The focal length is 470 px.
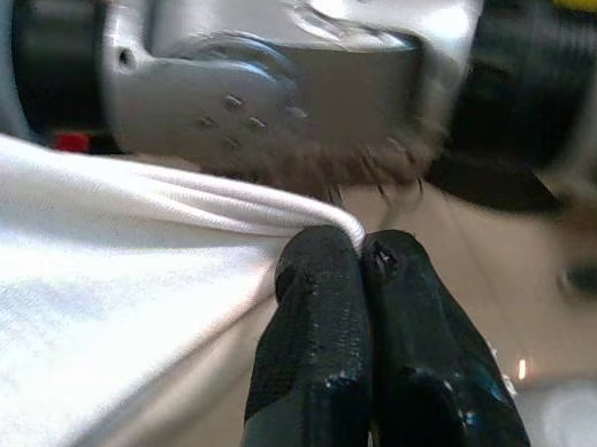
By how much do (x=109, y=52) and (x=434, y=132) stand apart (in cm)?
10.1

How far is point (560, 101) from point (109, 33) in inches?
5.27

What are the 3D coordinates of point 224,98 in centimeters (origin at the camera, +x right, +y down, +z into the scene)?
(-2.1, -3.6, 13.6)

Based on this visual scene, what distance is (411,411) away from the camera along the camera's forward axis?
0.196 ft

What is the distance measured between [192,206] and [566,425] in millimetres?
264

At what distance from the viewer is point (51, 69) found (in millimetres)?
134

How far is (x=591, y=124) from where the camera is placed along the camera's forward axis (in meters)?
0.13

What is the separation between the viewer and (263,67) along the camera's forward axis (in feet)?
0.43

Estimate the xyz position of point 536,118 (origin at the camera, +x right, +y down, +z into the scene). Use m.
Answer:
(0.072, -0.032, 0.139)

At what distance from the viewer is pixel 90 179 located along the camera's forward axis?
0.349ft

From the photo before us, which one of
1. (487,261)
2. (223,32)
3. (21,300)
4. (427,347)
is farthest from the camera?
(487,261)

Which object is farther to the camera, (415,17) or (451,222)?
(451,222)

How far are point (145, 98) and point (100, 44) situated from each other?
0.070ft

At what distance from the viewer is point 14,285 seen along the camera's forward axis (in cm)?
9.7

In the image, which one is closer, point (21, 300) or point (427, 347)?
point (427, 347)

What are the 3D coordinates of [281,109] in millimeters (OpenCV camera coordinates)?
(-5, -34, 140)

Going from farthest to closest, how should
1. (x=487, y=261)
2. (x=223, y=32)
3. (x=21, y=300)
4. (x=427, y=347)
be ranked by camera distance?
(x=487, y=261) → (x=223, y=32) → (x=21, y=300) → (x=427, y=347)

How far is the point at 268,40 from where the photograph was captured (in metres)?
0.13

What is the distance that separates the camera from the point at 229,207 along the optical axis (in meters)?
0.11

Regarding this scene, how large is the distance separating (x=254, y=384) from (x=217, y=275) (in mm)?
45

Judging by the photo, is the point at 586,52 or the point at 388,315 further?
the point at 586,52

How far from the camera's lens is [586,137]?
13.7 cm
